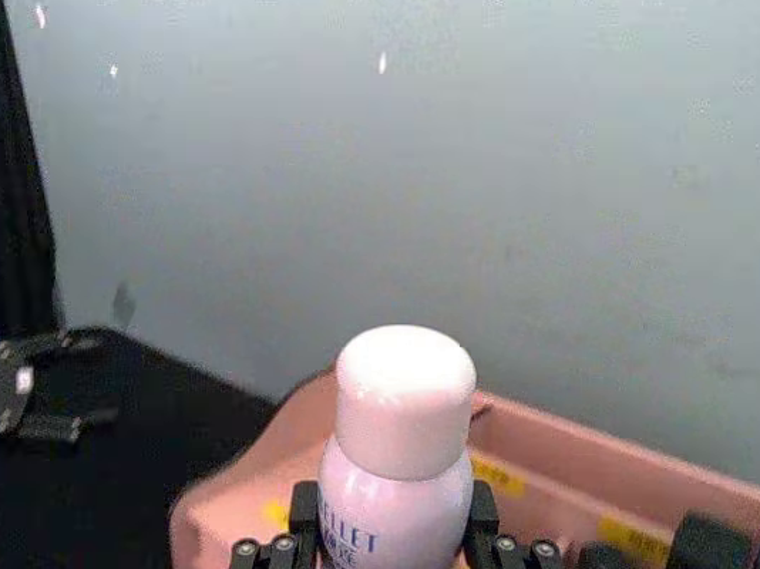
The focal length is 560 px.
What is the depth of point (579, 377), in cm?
42.5
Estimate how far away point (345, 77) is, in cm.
49.3
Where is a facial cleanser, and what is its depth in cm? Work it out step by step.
Location: (394, 481)
Edges: (319, 473), (471, 477)
Size in the image = sqrt((471 - 319)^2 + (477 - 473)^2) = 152 px
True size: about 3.8 cm
Depth = focal length * true size / size in the image = 560 * 3.8 / 152 = 14.0 cm
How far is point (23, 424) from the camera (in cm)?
36.4
